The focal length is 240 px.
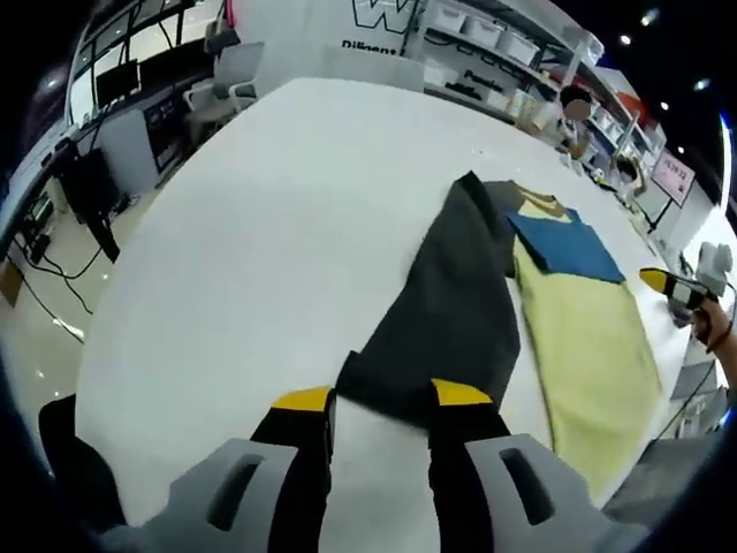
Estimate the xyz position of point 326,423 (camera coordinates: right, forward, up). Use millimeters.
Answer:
(-17, 76, -53)

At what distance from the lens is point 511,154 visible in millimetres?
473

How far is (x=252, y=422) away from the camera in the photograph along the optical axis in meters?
0.102

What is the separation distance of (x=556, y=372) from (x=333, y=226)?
227 millimetres

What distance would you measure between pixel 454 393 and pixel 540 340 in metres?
0.131

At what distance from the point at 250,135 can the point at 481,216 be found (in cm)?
33.8

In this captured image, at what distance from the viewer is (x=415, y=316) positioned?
0.157 meters

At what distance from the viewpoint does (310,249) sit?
0.178 m

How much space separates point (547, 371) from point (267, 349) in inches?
8.09

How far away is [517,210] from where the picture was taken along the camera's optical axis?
282 mm

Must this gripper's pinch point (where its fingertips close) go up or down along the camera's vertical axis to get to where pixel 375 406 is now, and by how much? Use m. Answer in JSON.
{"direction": "down", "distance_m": 0.021}

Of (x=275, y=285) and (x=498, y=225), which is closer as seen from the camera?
(x=275, y=285)

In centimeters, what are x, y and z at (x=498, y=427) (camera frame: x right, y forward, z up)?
(4.1, 6.2, -5.0)

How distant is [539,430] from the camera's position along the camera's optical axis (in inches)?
4.71

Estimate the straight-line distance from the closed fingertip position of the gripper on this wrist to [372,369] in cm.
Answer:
0.6

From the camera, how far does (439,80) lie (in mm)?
1458

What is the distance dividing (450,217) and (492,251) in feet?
0.167

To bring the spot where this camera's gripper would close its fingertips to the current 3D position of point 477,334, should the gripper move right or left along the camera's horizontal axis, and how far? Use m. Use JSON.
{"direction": "right", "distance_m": 0.073}

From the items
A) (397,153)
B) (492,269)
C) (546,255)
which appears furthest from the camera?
(397,153)

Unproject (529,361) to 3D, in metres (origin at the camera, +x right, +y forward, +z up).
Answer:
(0.120, 0.153, -0.065)

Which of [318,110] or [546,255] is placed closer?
[546,255]

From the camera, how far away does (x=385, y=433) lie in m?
0.113

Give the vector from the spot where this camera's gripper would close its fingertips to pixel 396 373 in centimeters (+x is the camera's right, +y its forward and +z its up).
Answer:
(1.5, 0.5, -0.4)

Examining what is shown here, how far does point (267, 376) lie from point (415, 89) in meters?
1.130

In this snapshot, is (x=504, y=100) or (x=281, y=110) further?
(x=504, y=100)

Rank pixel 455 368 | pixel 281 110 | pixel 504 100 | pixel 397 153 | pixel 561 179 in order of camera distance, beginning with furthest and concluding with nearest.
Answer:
pixel 504 100 → pixel 561 179 → pixel 281 110 → pixel 397 153 → pixel 455 368

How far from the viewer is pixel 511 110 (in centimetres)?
166.0
